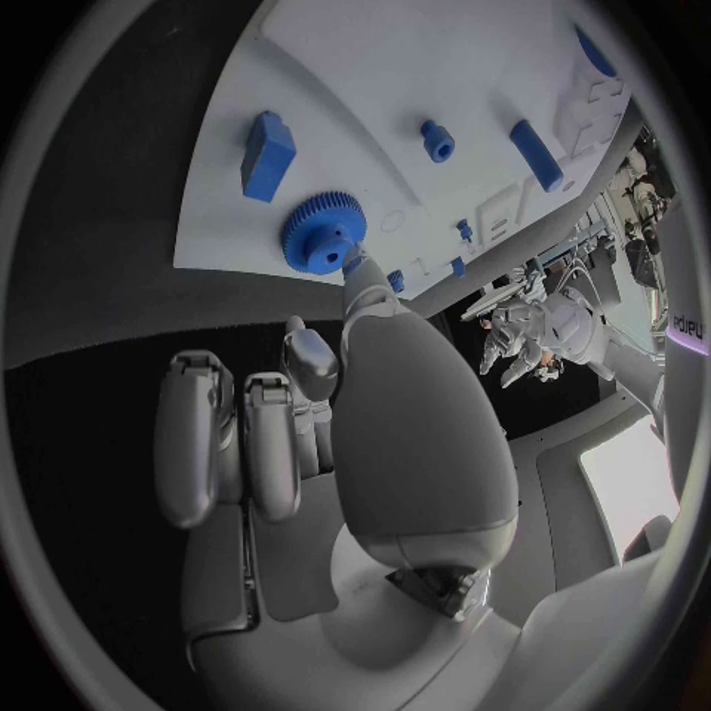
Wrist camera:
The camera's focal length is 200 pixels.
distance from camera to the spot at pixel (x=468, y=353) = 2.621 m
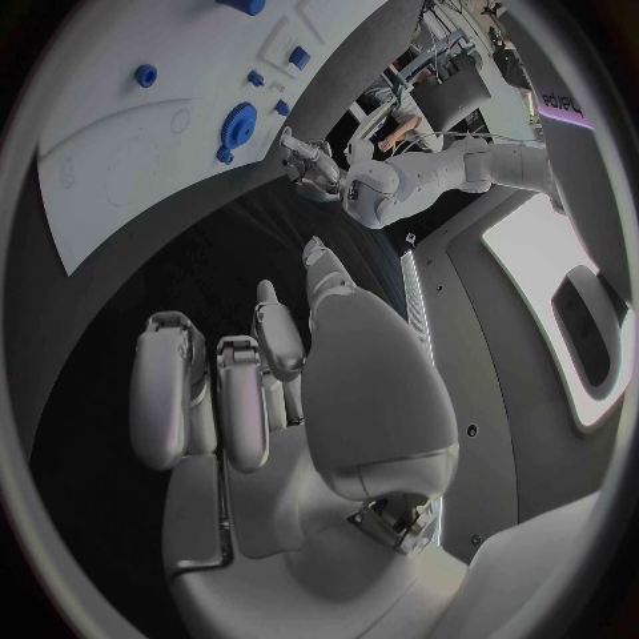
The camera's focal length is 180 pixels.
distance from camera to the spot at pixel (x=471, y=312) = 1.429 m
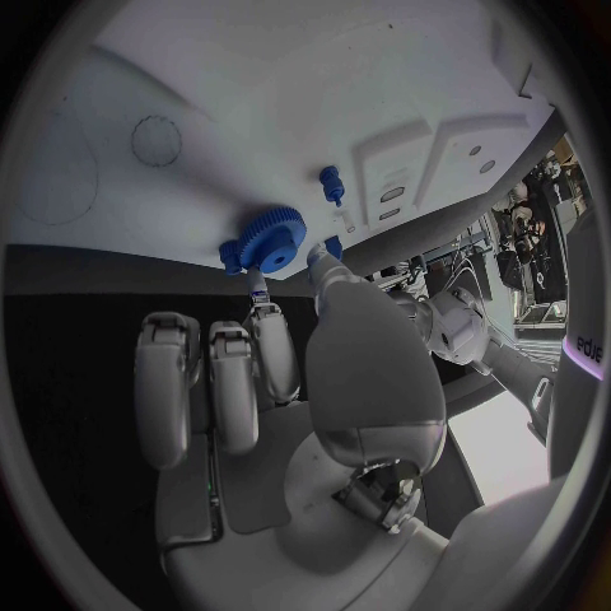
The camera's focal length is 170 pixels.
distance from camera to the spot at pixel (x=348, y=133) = 0.077 m
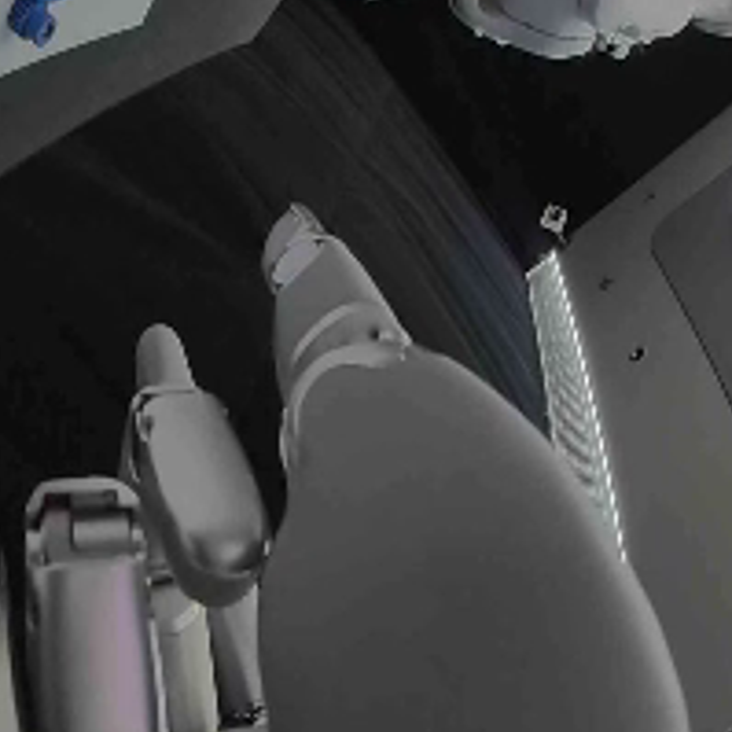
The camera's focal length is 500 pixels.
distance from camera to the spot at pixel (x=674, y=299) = 2.176 m
